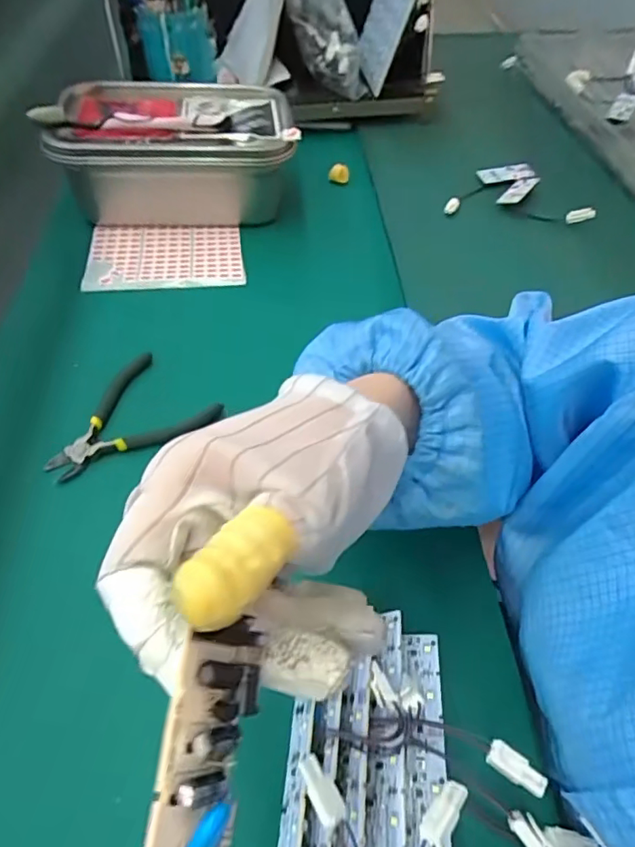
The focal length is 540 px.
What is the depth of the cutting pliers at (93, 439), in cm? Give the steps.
Edge pixels: (56, 481), (224, 407)
Real span across the line of sight ≈ 13.8 cm
Span in the image = √((224 - 56)² + (481 - 407)²) = 184 px
Depth = focal length · real span / span in the image = 540 · 13.8 / 184 = 40.5 cm
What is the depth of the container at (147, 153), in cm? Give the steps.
Edge pixels: (40, 148), (296, 148)
Real span across the line of sight ≈ 27.4 cm
Span in the image = 296 - 40 = 256 px
Depth = focal length · real span / span in the image = 540 · 27.4 / 256 = 57.8 cm
